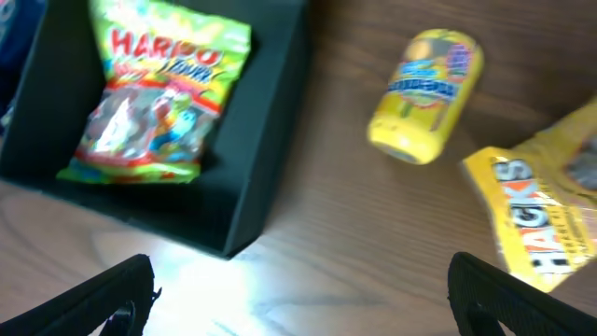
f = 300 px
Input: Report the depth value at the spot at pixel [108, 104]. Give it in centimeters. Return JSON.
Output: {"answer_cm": 27.4}
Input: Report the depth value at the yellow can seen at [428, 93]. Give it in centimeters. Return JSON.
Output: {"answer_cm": 21.1}
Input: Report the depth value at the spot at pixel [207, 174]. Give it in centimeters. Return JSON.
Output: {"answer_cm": 28.5}
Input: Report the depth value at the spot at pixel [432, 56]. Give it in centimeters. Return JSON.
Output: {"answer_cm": 21.5}
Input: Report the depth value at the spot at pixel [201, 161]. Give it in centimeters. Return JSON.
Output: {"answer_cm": 28.5}
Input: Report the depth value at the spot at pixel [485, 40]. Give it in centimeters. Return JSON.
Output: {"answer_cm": 26.2}
